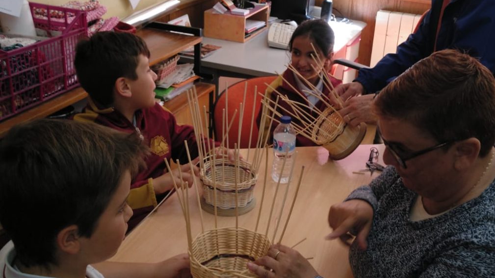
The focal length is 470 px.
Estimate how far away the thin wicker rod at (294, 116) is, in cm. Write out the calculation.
Edges: (265, 123), (314, 123)
Actual span ~ 17.8 cm
Apparent span = 314 - 265 = 49 px
Distance from the camera = focal length * actual span / apparent span = 470 * 17.8 / 49 = 170.7 cm
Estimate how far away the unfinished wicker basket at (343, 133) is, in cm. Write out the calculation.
Edges: (315, 123), (359, 144)
Actual span ~ 17.5 cm
Apparent span = sqrt((359 - 315)**2 + (144 - 123)**2) = 49 px
Distance from the camera = focal length * actual span / apparent span = 470 * 17.5 / 49 = 167.9 cm
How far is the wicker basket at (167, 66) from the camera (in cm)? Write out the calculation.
Edges: (152, 71), (180, 57)
Actual span ~ 16.7 cm
Apparent span = sqrt((180 - 152)**2 + (71 - 57)**2) = 31 px
Distance from the camera = focal length * actual span / apparent span = 470 * 16.7 / 31 = 253.2 cm
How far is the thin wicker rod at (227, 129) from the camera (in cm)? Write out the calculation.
Edges: (227, 111), (225, 147)
Actual span ~ 10.8 cm
Apparent span = sqrt((227 - 225)**2 + (147 - 111)**2) = 36 px
Distance from the camera = focal length * actual span / apparent span = 470 * 10.8 / 36 = 141.0 cm
